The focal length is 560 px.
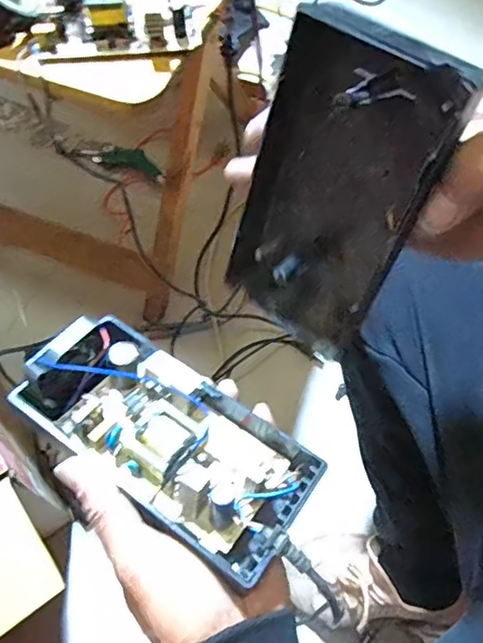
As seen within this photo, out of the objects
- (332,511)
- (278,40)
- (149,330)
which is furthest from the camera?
(278,40)

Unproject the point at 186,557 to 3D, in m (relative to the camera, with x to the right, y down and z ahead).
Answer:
(-0.028, 0.121, 0.288)

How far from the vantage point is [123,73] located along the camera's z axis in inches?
16.07

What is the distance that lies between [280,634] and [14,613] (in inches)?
12.99

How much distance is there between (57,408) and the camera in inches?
13.13

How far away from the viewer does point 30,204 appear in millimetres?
1126

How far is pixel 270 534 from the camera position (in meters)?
0.287

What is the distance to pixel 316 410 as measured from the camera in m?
0.853

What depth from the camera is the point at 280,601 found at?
0.296 meters

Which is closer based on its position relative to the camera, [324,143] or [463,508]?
[324,143]

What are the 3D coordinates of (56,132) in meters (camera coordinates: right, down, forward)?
(-0.361, -0.369, 1.072)

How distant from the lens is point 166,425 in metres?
0.317

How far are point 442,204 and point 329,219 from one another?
7.0 centimetres

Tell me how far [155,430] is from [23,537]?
0.306 meters

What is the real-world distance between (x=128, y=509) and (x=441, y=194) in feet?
0.721

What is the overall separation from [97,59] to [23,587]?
46.4cm

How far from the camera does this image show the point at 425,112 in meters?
0.249

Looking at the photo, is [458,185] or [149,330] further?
[149,330]

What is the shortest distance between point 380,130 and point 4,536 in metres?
0.485

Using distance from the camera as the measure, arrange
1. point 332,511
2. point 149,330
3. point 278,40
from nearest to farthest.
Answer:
point 332,511, point 149,330, point 278,40

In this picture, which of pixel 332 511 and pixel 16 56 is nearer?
pixel 16 56

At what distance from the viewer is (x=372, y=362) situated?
0.463 m

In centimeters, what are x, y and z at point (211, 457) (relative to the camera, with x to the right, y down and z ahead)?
(-1.7, 7.9, 32.4)
